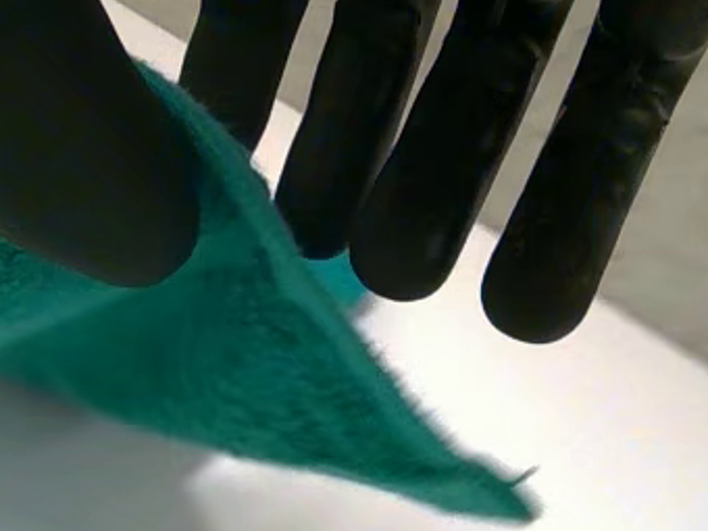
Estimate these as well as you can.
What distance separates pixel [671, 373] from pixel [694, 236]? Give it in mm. 104mm.
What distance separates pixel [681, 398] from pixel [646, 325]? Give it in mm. 92mm.
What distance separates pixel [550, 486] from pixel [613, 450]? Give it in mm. 70mm.
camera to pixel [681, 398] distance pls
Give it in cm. 54.3cm.
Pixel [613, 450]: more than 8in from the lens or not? Yes.
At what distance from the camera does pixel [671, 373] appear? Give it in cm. 56.7cm.
